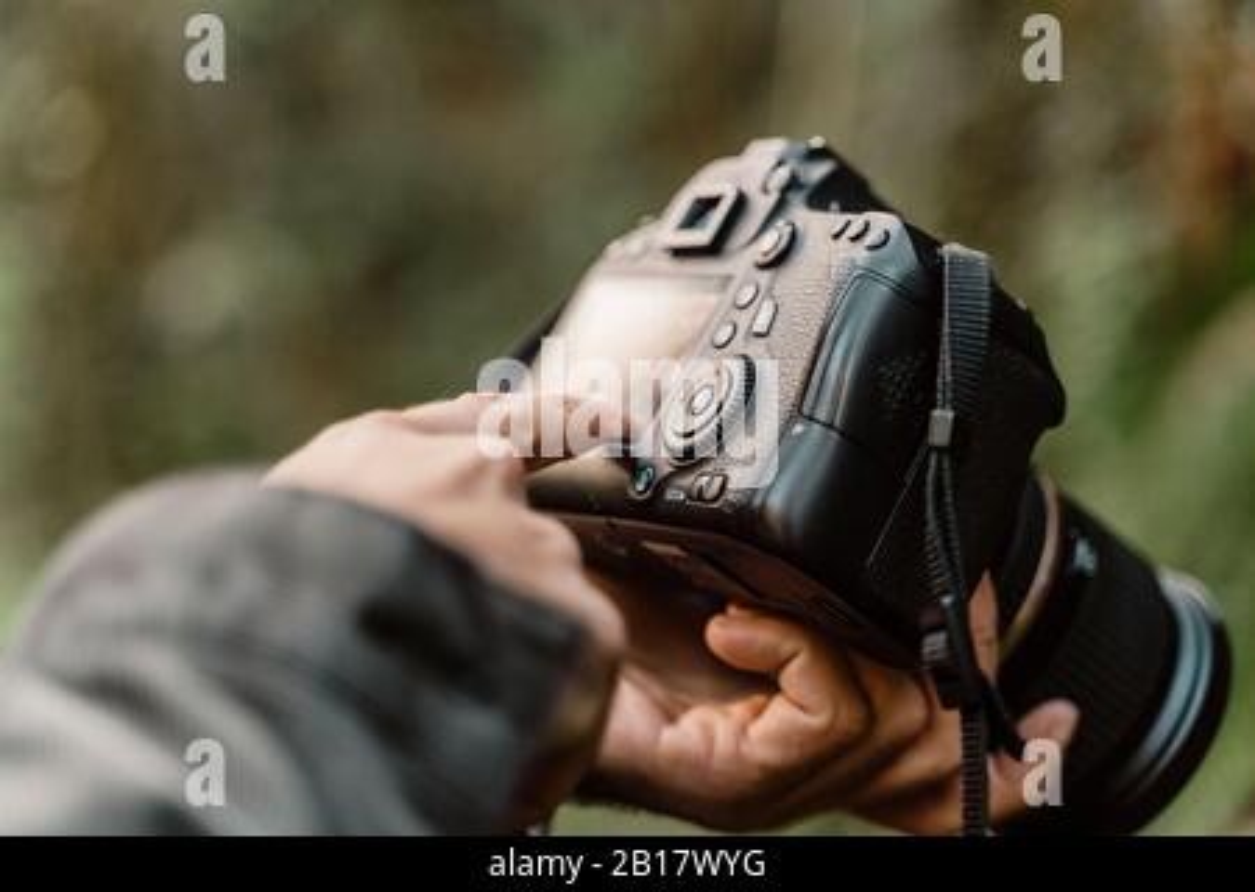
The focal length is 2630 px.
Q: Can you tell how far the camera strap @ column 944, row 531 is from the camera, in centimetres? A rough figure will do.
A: 61 cm
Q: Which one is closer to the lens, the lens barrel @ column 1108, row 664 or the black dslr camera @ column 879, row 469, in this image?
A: the black dslr camera
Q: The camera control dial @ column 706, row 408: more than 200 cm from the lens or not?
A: no
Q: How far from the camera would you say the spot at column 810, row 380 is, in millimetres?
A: 609 mm
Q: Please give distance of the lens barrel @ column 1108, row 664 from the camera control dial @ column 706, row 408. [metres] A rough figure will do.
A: 0.15 m
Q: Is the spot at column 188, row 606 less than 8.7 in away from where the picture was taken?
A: no
